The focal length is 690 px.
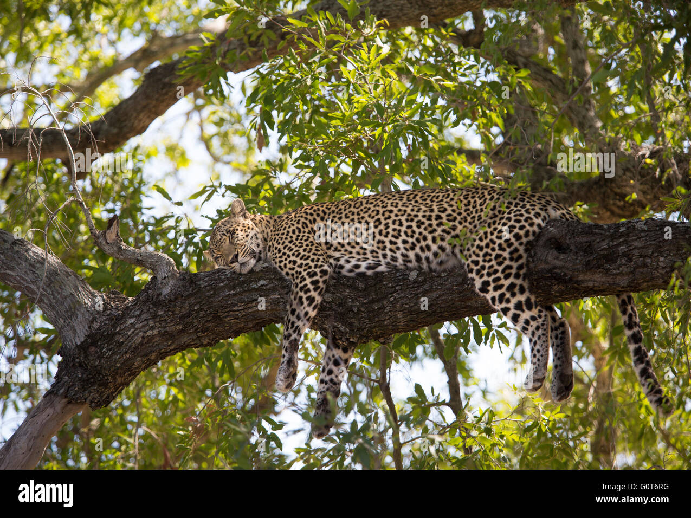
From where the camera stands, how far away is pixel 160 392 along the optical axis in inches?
435

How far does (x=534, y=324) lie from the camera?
19.6 ft

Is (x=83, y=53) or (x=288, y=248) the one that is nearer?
(x=288, y=248)

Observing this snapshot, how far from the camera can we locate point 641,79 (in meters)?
5.13

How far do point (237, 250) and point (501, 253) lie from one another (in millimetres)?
2773

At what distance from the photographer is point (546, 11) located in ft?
23.2

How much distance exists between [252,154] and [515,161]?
26.1 ft

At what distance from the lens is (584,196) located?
32.2ft

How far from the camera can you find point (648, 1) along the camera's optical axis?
547 centimetres

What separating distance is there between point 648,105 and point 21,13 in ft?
32.7

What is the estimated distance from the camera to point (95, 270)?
7.96m

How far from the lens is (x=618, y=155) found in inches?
367

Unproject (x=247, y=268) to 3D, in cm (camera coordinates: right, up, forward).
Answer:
(-96, -9, 680)

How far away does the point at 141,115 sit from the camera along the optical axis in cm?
1042

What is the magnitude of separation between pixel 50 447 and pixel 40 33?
807 centimetres

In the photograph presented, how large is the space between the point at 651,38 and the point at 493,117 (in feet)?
9.91

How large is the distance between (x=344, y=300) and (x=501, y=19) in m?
3.61

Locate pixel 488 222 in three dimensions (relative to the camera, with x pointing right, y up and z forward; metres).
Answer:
(1.32, 0.33, 6.41)
